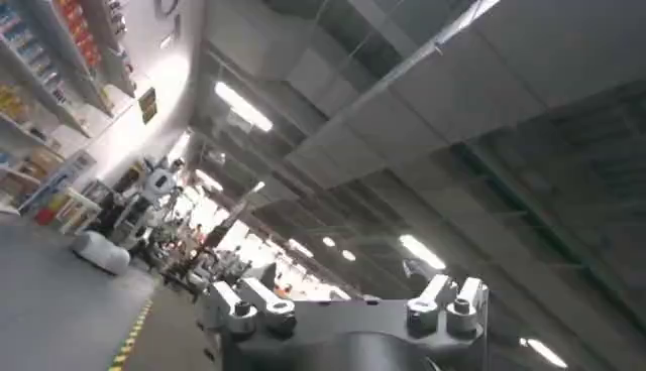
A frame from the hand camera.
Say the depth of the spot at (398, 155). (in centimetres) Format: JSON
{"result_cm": 466.8}
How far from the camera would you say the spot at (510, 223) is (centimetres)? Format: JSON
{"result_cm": 531.9}
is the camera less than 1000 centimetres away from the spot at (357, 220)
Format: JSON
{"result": true}
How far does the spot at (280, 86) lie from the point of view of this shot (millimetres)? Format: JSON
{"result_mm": 6629}
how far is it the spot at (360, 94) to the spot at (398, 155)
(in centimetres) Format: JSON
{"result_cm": 117.1}
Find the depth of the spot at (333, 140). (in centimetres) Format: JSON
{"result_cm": 539.3}
